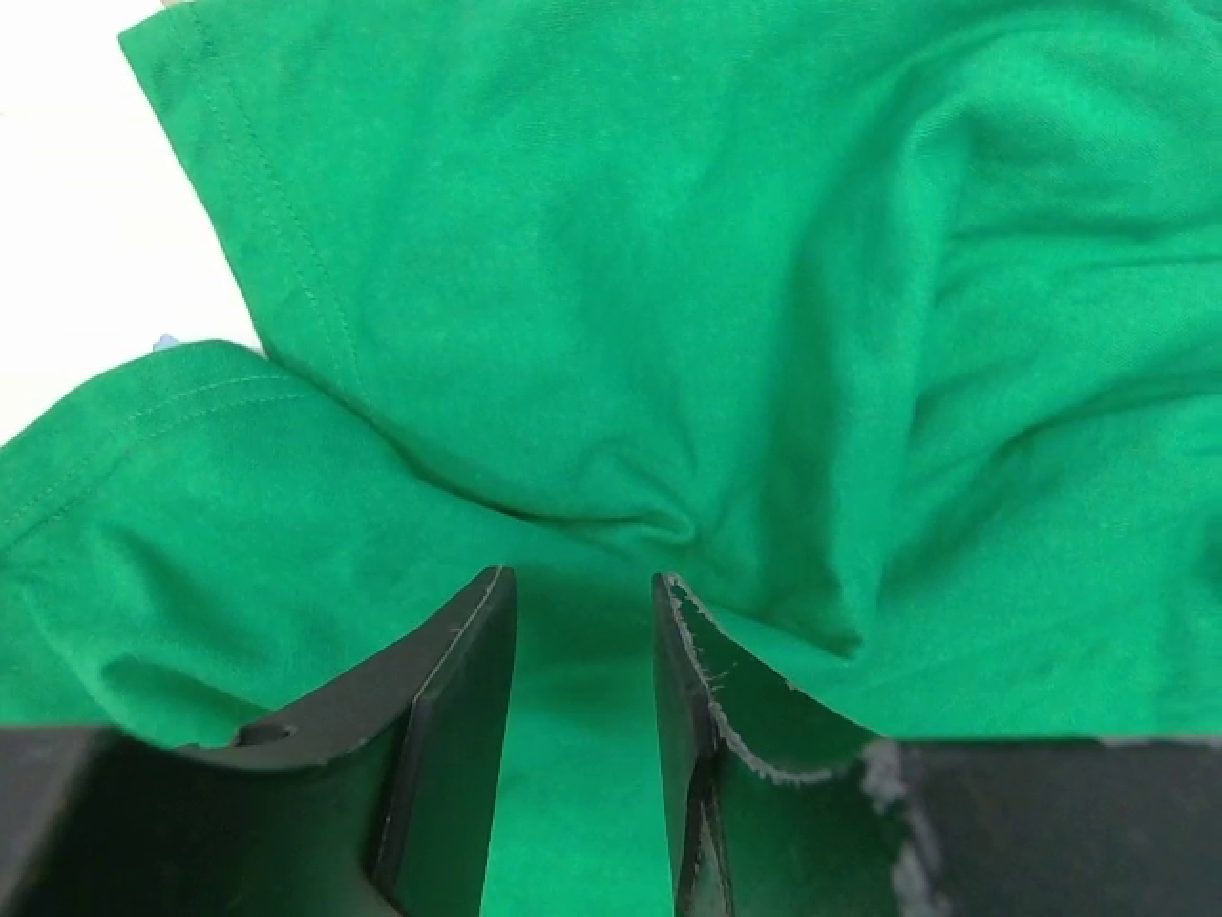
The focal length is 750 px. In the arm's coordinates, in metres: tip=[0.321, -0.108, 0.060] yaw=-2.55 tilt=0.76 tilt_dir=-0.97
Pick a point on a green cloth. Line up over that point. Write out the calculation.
Green cloth: pixel (808, 306)
Going straight down, the gripper lands at: (590, 545)
Gap right in the image ≈ 0.053 m
Gap up in the image ≈ 0.061 m
Image right, in the arm's axes = (cos(yaw), sin(yaw)) = (cos(-2.55), sin(-2.55)) = (-0.830, -0.558)
Image up, in the arm's axes = (-sin(yaw), cos(yaw)) = (0.558, -0.830)
Move = gap right × image right + gap up × image up = 0.053 × (-0.830, -0.558) + 0.061 × (0.558, -0.830) = (-0.010, -0.080) m
Target = tip + move = (0.321, -0.108) + (-0.010, -0.080) = (0.311, -0.188) m
Length of the move = √((-0.010)² + (-0.080)²) = 0.081 m
Lined up already (within 0.02 m)? 0.081 ≥ 0.02, so no
